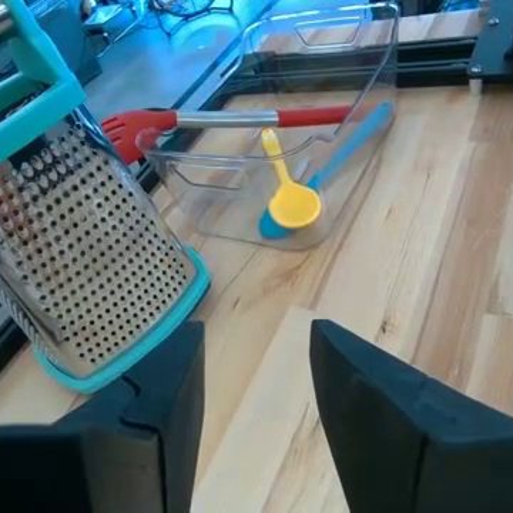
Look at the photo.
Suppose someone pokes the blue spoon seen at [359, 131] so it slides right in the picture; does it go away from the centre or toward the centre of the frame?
Away from the centre.

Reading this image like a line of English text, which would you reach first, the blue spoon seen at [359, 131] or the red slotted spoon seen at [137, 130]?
The red slotted spoon.

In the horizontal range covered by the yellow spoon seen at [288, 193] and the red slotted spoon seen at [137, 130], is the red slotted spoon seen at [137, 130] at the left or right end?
Left.

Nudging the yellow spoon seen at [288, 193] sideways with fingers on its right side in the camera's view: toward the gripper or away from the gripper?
Toward the gripper.

